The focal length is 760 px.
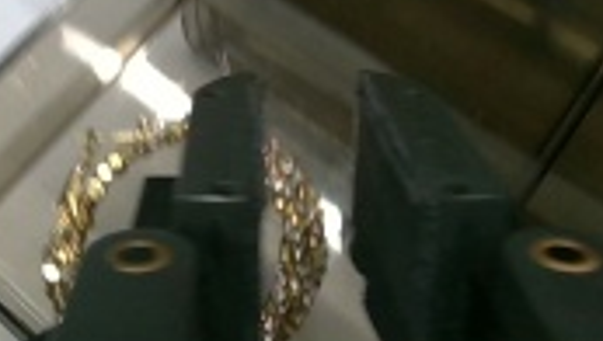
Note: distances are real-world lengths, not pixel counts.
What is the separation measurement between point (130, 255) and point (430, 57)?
0.129 meters

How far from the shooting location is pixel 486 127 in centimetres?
17.9

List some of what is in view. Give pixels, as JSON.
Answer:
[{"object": "gold chain bracelet", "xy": [106, 175]}]

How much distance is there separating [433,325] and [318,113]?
0.335 ft

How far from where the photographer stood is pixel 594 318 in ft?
0.210

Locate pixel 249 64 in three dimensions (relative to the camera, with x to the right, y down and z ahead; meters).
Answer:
(-0.013, -0.026, 0.181)

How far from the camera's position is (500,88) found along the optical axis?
7.16 inches

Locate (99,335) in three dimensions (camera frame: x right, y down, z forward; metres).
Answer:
(-0.016, 0.013, 0.059)

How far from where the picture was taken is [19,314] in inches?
6.12

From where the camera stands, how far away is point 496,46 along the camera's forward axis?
0.185m

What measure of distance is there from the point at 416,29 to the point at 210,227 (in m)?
0.125

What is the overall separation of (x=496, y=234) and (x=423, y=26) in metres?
0.118

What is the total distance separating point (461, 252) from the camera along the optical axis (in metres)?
0.077

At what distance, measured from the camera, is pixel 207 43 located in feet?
0.596

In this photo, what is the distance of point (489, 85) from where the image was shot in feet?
0.597
